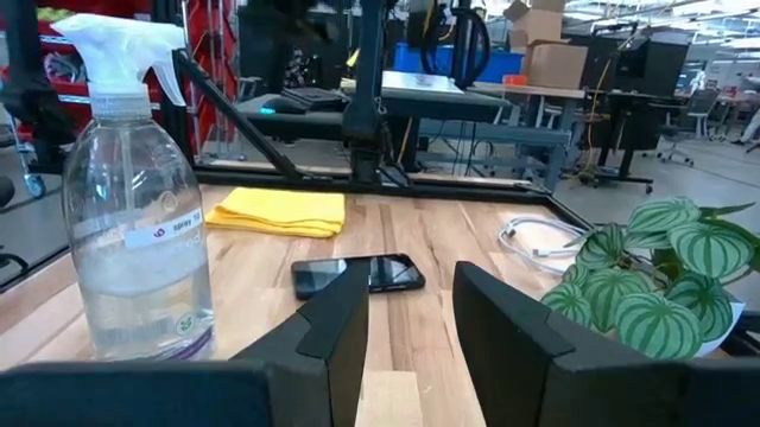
[request] State the distance between the gripper fingertips and the phone.
A: 35.4 cm
B: 24.9 cm
[reply] A
